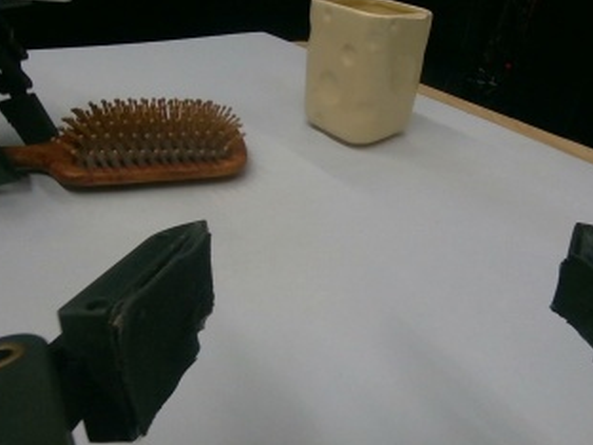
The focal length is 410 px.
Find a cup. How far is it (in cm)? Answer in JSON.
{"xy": [369, 31], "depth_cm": 30.8}
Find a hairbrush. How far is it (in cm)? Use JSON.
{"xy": [147, 139], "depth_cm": 28.0}
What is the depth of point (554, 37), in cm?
155.8
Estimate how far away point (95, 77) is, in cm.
44.0
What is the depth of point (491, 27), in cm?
176.6
